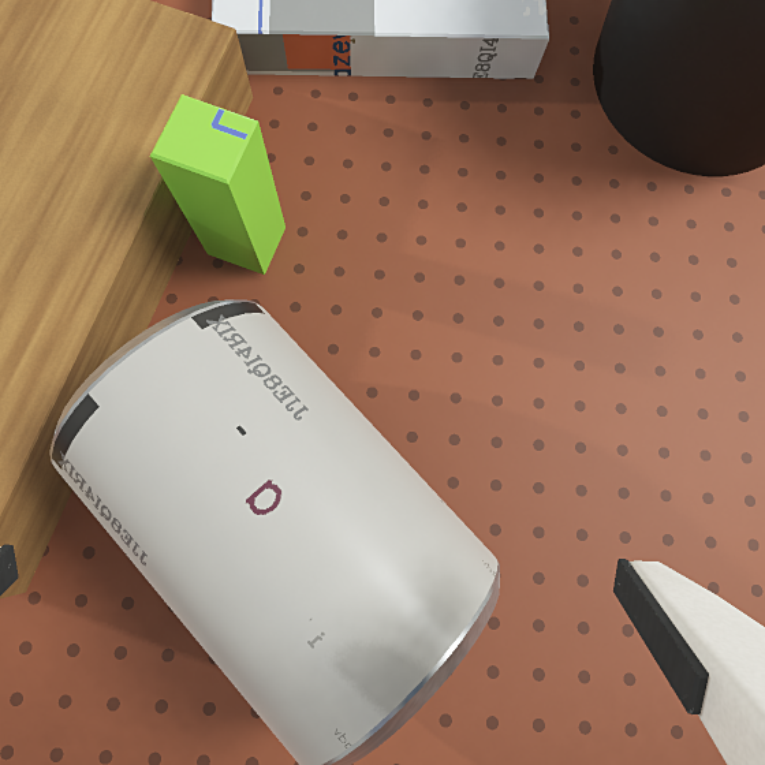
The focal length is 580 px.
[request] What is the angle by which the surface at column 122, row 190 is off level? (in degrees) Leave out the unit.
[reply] 0
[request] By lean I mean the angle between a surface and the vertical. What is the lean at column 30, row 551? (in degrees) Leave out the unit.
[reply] 0
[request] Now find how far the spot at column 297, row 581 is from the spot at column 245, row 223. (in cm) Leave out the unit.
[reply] 11.1
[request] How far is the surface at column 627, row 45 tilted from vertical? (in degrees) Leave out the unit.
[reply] 7
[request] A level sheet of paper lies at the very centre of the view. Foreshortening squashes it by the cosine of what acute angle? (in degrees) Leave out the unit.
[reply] 13
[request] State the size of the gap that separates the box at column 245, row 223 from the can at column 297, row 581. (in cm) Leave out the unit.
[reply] 2.7
